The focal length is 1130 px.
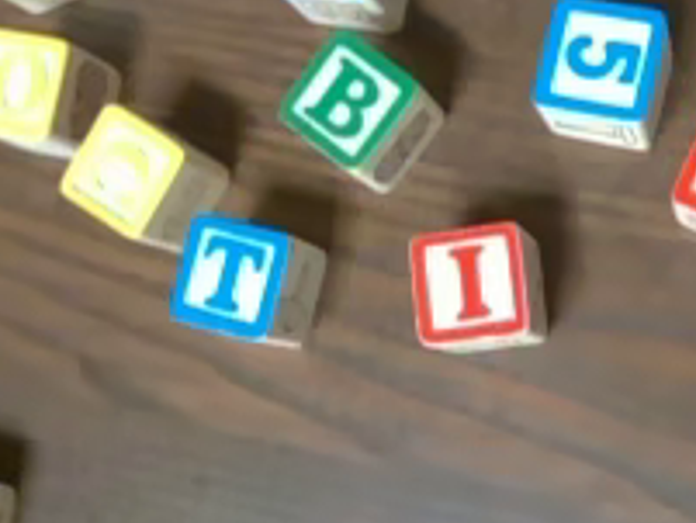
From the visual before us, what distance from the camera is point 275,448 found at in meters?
0.338

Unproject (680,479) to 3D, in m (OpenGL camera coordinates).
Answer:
(0.092, -0.060, -0.296)

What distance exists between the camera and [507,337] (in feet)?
0.958

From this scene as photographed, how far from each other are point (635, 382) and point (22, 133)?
19.0 cm

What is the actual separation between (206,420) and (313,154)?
87 mm

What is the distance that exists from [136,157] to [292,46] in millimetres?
60

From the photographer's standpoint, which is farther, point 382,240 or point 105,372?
point 105,372

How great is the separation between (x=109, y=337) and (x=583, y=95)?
0.166 m

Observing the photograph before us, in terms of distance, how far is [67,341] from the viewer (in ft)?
1.205

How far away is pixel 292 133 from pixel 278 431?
9.0 centimetres

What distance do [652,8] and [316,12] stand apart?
9.6cm

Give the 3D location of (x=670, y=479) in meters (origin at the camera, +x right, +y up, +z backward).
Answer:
(0.089, -0.060, -0.297)

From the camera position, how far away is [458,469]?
0.318 metres

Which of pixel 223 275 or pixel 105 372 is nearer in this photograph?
pixel 223 275

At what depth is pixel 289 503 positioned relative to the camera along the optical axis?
1.097ft

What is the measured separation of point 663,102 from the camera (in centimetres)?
30.7

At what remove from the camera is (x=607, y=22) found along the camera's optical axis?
292 mm

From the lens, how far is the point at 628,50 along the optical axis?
0.289 metres

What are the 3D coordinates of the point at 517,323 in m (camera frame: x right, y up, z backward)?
(0.044, -0.016, -0.288)

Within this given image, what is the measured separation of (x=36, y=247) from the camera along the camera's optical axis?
37.6 centimetres
